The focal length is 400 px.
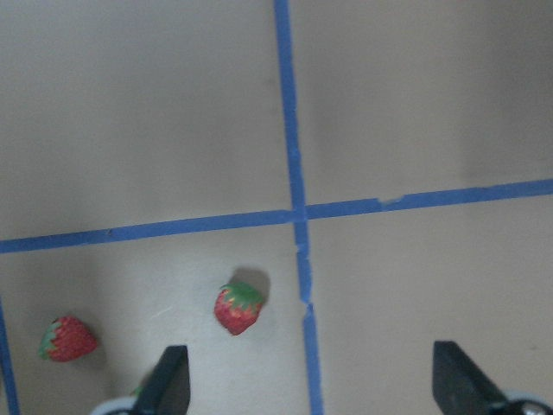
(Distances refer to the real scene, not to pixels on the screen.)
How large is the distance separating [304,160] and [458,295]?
0.140 meters

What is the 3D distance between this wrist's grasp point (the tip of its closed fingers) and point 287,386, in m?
0.145

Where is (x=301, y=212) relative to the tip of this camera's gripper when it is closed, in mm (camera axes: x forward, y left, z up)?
(117, -4, 56)

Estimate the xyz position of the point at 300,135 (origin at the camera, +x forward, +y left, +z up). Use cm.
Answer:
(27.4, -1.5, 5.0)

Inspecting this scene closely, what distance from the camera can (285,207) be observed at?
278 mm

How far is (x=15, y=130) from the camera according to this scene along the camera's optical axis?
0.294 metres

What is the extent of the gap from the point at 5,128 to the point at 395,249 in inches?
11.60

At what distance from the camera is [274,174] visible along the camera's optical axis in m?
0.277

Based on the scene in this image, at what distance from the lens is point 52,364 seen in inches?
11.97

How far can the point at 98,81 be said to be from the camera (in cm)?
28.4

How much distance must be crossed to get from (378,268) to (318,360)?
78mm

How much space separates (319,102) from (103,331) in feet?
0.750

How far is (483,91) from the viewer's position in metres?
0.260

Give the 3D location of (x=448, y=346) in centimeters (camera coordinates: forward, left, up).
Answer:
(13.8, -5.9, -4.7)

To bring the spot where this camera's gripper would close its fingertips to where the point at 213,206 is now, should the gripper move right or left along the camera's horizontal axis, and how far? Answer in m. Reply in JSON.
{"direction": "left", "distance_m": 0.057}

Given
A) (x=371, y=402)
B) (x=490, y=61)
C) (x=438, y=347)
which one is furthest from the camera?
(x=371, y=402)

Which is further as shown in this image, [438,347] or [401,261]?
[401,261]

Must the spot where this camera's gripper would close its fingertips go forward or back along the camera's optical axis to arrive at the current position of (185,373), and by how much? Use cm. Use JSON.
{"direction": "back", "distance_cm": 1.8}

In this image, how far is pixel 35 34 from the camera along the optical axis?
11.28 inches

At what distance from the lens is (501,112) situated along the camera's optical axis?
0.261 m

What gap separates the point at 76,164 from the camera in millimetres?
291

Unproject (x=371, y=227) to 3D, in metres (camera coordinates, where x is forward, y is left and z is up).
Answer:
(0.274, -0.065, -0.013)

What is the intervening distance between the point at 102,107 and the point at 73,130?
0.028m

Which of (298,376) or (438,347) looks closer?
(438,347)

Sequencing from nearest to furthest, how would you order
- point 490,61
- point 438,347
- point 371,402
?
point 438,347 < point 490,61 < point 371,402

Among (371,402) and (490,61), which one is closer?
(490,61)

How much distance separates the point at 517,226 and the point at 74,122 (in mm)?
315
